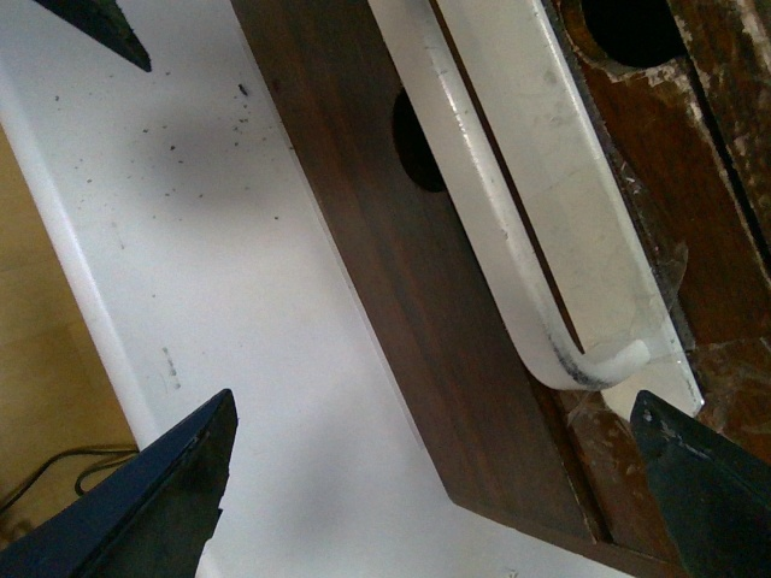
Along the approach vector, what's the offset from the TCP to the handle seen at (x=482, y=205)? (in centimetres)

The remaining forward travel before the fingers are even with the handle seen at (x=482, y=205) is 3.5 cm.

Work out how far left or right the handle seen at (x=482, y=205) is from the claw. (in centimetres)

The lateral move that lines the hand up with the handle seen at (x=482, y=205) is 1.5 cm to the right.

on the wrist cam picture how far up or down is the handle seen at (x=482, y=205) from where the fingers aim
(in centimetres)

According to the wrist camera, the handle seen at (x=482, y=205) sits relative to the claw's center line at 3.1 cm up.

